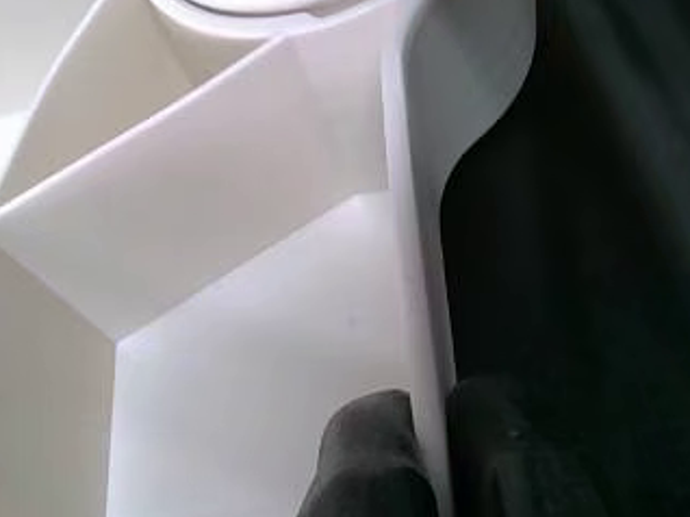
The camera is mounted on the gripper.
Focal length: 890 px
<question>From the camera's point of view, which is nearer: the point at column 1, row 463 or the point at column 148, row 355?</question>
<answer>the point at column 1, row 463</answer>
<question>From the camera's point of view, which is nearer: the point at column 547, row 87 or the point at column 148, row 129?</question>
<answer>the point at column 148, row 129</answer>
<question>Estimate the camera's range to the point at column 665, row 187. (Unit: cm)</question>
<answer>13.3 cm</answer>
<question>How far does the point at column 604, row 166 sit from the point at column 665, row 187 in cm?</question>
<answer>1.0 cm</answer>
<question>Please estimate how far the point at column 161, row 420 lies from the point at column 148, row 129. (Unit: cm)</question>
<answer>4.3 cm</answer>
<question>does the camera sit more than 30 cm from the point at column 161, row 420
(yes/no)</question>
<answer>no</answer>
